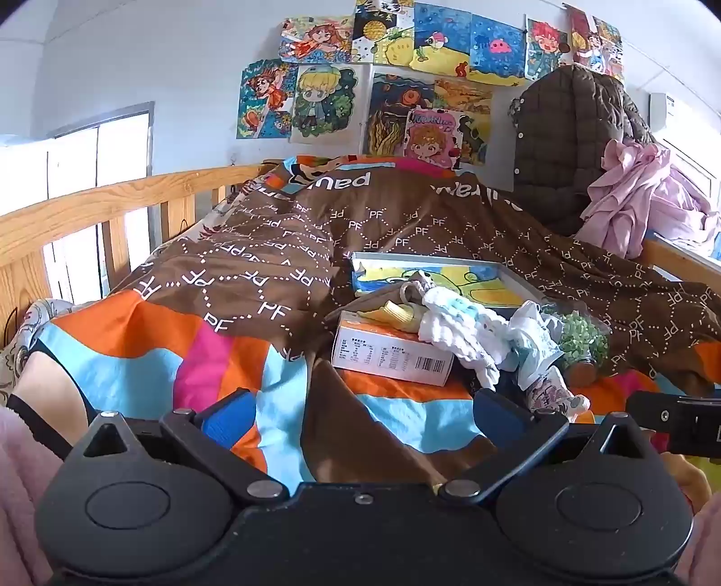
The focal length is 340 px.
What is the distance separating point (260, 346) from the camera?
1.074 ft

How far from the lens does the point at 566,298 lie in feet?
1.912

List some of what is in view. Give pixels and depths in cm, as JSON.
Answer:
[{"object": "yellow sock", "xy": [398, 314], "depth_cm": 36.1}, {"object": "white knitted cloth", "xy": [455, 328], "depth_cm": 34.8}, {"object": "patterned sock", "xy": [552, 388], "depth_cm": 31.8}, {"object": "framed drawing", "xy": [451, 275], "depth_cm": 70.7}, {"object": "bed quilt", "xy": [181, 279], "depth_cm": 34.7}]

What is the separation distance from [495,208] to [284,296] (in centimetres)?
70.1

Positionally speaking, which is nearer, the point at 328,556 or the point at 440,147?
the point at 328,556

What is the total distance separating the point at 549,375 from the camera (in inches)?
13.23

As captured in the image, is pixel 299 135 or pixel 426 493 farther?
pixel 299 135

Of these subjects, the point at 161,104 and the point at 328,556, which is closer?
the point at 328,556

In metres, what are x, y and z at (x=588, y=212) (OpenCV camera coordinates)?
(0.622, -0.277, 0.761)

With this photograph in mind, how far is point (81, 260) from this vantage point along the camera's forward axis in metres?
1.417

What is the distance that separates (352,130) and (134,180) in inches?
40.23

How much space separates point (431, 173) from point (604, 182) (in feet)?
1.750

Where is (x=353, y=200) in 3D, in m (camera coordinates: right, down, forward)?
(-0.029, -0.289, 0.852)

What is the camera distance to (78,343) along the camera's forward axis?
0.221m

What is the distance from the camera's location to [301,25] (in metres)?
1.032

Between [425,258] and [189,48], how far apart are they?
1.494 metres

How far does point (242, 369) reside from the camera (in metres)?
0.307

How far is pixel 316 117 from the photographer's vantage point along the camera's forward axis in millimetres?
1224
